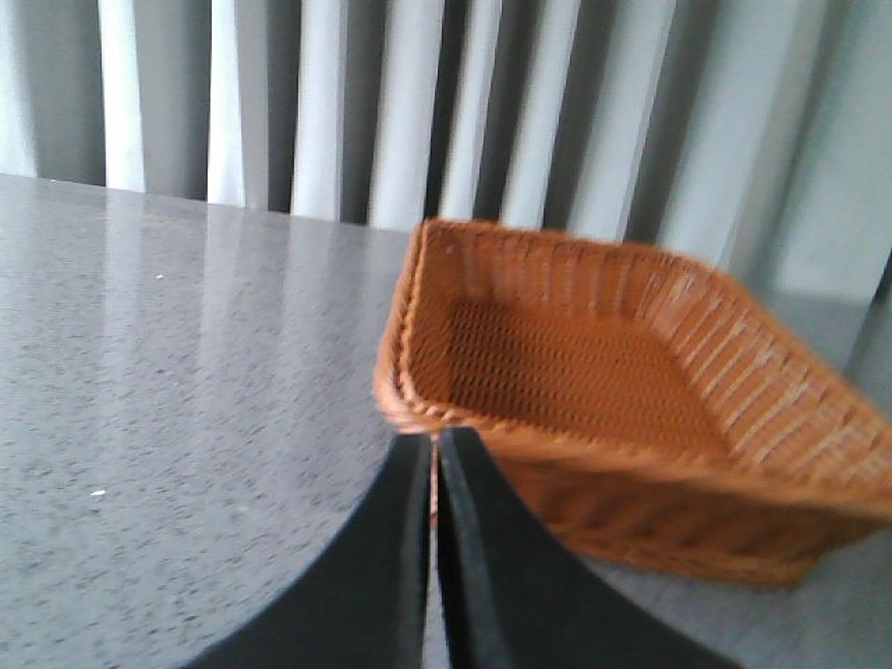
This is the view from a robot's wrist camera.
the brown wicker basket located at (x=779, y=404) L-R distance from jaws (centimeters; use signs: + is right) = 19.0
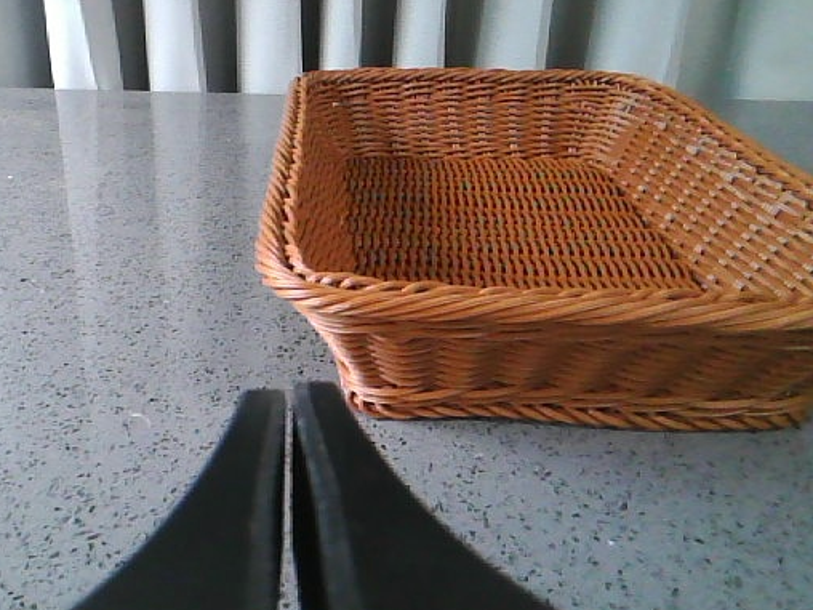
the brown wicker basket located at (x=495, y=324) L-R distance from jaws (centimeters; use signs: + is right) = 6.4
